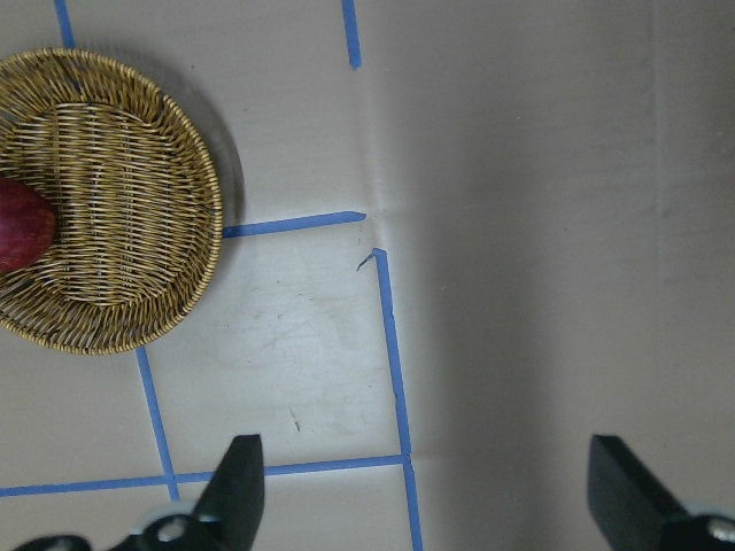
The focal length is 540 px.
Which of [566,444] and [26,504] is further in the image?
[26,504]

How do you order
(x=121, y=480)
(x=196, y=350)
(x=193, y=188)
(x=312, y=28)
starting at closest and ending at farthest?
(x=312, y=28), (x=193, y=188), (x=196, y=350), (x=121, y=480)

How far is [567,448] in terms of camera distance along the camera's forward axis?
507 millimetres

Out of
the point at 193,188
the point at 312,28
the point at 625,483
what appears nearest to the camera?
the point at 625,483

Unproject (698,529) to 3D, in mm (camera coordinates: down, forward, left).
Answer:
(47, 97, -59)

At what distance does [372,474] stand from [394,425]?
5.8 cm

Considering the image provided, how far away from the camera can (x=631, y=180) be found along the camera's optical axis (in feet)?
1.47

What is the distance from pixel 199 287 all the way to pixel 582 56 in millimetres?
364

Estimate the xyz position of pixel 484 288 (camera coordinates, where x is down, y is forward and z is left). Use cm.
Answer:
(1.2, 47.5, -9.4)

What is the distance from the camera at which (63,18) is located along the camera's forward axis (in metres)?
0.44

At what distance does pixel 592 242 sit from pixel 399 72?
8.54 inches

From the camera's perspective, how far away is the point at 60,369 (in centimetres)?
51.7

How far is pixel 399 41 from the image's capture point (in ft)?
1.42

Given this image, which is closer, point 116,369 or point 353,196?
point 353,196

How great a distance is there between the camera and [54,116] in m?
0.46

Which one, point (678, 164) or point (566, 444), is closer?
point (678, 164)

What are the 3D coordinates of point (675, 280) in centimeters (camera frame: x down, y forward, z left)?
(0.5, 46.4, -25.9)

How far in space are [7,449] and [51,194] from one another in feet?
0.89

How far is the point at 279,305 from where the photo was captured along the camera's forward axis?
49.0 centimetres

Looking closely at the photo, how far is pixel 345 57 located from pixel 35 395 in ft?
1.44

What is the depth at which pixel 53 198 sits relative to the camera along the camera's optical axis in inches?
18.60

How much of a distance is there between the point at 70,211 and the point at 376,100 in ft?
0.94

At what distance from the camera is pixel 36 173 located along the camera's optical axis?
1.539ft
